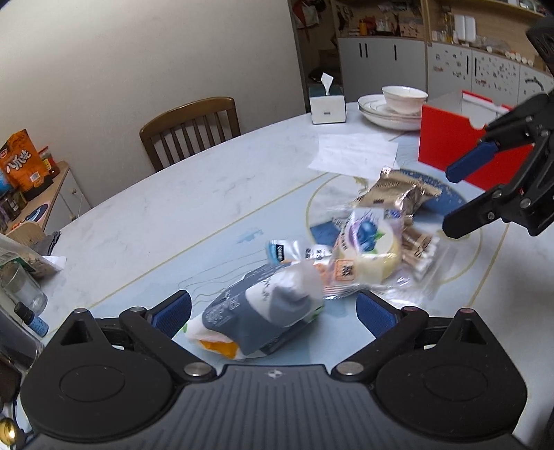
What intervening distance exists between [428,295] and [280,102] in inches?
53.52

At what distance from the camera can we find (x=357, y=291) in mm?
242

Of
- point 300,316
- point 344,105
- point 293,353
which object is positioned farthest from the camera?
point 344,105

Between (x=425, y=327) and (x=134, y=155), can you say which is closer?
(x=425, y=327)

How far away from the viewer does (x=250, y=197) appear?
0.401m

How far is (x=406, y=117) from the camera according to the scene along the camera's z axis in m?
0.465

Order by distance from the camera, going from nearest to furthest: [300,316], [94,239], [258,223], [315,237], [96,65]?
[300,316] < [315,237] < [258,223] < [94,239] < [96,65]

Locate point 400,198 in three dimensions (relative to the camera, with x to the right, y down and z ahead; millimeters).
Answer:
(147, -38, 275)

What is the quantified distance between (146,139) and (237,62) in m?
0.576

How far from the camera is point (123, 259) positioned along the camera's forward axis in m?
0.341

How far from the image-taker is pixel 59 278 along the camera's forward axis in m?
0.333

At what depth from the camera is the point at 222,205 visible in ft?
1.307

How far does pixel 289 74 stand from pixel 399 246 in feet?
4.500

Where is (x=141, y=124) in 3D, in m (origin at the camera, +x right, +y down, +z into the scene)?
(-0.594, -0.474, 0.982)

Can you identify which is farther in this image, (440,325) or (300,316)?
(300,316)

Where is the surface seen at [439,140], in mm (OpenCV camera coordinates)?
(277, -152, 350)

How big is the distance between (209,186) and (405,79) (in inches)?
87.92

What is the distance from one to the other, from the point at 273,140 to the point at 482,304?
516mm

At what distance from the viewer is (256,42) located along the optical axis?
1066 millimetres

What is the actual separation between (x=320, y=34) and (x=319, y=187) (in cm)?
292.3

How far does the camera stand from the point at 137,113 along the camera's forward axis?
946mm

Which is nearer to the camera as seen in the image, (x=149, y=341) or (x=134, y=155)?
(x=149, y=341)

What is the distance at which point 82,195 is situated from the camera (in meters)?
0.922
